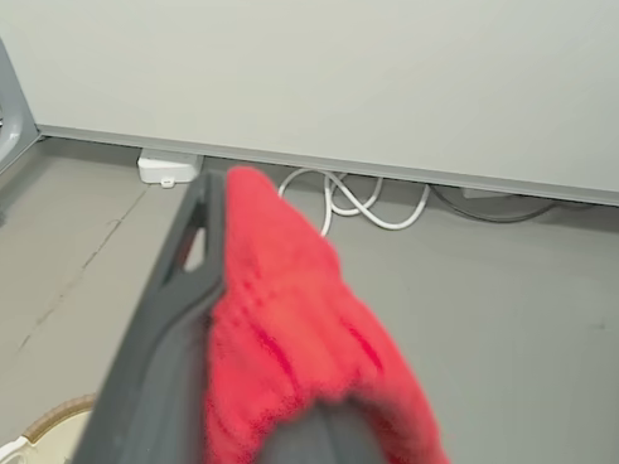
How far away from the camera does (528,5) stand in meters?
0.60

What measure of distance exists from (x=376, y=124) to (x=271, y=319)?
698mm

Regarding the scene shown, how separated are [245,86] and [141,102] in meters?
0.17

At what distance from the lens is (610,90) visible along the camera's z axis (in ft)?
2.11

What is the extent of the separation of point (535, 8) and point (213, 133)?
42.0 cm

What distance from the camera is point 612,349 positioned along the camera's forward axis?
0.68 metres

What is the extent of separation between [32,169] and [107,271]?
0.971 ft

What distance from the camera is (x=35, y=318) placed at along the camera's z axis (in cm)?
72.8

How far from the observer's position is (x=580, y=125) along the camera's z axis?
2.225 ft

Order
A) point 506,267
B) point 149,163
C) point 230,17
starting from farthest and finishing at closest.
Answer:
point 149,163 > point 506,267 > point 230,17

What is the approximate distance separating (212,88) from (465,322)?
41.0 centimetres

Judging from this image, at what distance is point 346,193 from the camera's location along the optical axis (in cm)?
84.5

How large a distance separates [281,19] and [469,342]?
0.41 meters

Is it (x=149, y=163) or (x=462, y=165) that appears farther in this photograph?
(x=149, y=163)

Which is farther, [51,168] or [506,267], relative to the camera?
[51,168]

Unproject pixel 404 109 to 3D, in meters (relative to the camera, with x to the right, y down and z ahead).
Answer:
(0.107, -0.143, 0.718)

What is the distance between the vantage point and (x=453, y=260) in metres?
0.77

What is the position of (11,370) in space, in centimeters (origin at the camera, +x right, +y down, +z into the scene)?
(-33.8, 15.8, 67.8)

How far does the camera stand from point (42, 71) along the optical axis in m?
0.82

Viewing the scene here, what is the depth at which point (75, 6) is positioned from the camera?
2.396 feet

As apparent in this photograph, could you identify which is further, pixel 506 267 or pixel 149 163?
pixel 149 163

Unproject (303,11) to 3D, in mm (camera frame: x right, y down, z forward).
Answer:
(-7, -244, 661)

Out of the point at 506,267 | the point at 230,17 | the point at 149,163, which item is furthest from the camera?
the point at 149,163
